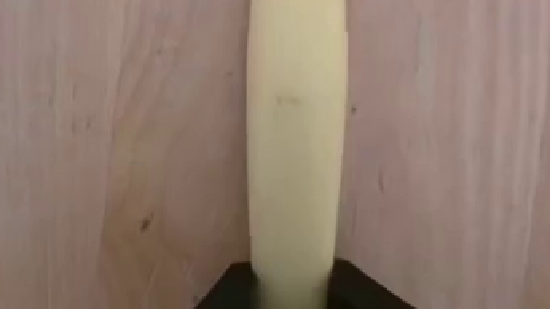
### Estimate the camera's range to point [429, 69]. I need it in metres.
0.091

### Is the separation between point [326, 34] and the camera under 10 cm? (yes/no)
Yes

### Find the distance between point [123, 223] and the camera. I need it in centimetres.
8.9

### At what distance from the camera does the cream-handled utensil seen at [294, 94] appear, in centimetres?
8.6

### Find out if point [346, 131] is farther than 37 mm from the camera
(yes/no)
Yes

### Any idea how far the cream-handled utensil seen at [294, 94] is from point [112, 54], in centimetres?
3.2

